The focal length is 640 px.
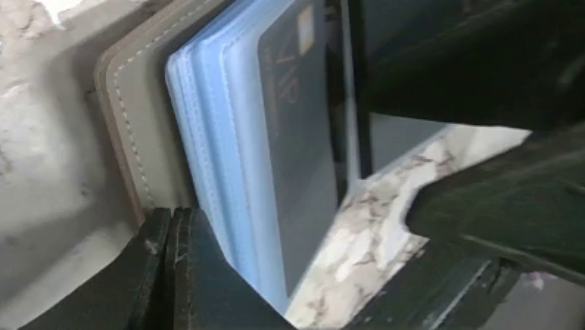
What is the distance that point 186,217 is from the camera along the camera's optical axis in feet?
0.434

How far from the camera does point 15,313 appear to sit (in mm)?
139

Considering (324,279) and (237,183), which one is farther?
(324,279)

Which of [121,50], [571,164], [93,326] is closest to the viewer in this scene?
[93,326]

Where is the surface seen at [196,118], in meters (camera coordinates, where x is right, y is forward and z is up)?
(-0.022, 0.141, 0.010)

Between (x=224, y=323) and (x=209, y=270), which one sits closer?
(x=224, y=323)

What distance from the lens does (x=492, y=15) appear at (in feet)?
0.634

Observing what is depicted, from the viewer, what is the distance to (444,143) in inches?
12.17

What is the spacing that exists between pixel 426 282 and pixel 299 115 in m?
0.200

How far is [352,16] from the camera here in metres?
0.193

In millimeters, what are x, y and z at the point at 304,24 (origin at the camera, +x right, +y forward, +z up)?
(3, 167, 37)

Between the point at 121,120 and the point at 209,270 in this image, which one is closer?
the point at 209,270

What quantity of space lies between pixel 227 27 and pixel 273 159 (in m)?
0.040

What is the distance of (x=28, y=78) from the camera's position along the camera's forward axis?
0.124 m

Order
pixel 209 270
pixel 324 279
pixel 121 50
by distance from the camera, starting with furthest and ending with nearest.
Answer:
pixel 324 279 > pixel 121 50 > pixel 209 270

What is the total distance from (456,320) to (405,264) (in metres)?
0.102

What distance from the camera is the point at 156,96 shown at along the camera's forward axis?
13.9 centimetres

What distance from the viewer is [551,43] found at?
0.662 ft

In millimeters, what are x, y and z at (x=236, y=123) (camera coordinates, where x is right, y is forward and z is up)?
(-13, 144, 10)

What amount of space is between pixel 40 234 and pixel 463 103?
13.6 cm

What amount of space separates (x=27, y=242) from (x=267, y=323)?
0.077m

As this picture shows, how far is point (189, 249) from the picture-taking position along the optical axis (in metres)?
0.112

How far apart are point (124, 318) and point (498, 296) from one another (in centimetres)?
41.7
